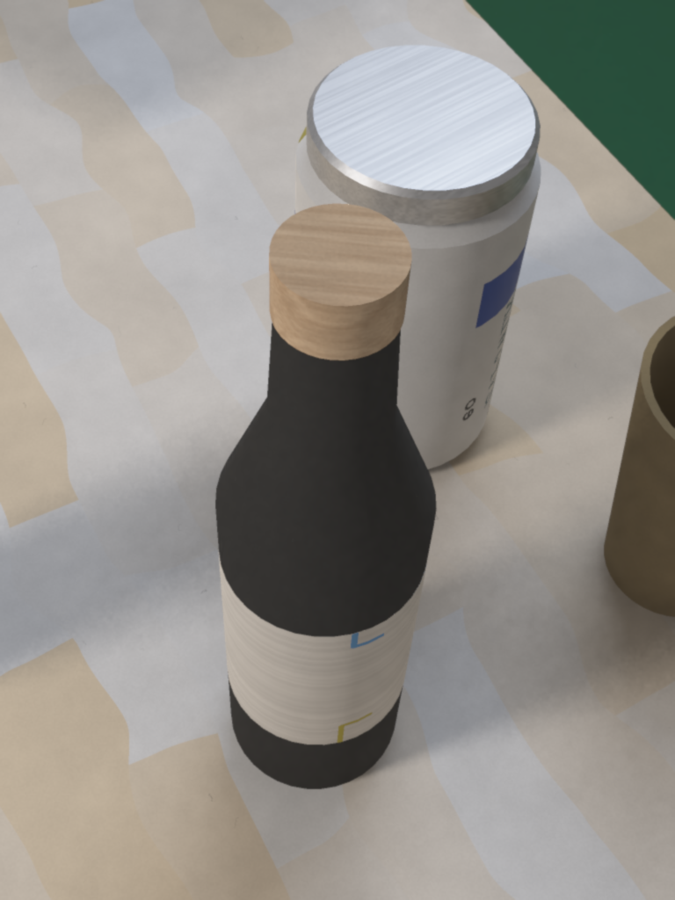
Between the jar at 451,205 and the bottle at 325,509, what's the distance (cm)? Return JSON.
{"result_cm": 13.2}

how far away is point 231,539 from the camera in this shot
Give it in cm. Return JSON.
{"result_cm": 32.0}

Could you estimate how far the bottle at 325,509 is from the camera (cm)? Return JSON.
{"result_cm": 29.9}

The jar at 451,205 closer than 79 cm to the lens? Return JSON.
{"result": true}

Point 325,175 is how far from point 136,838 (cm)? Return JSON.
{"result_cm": 23.0}

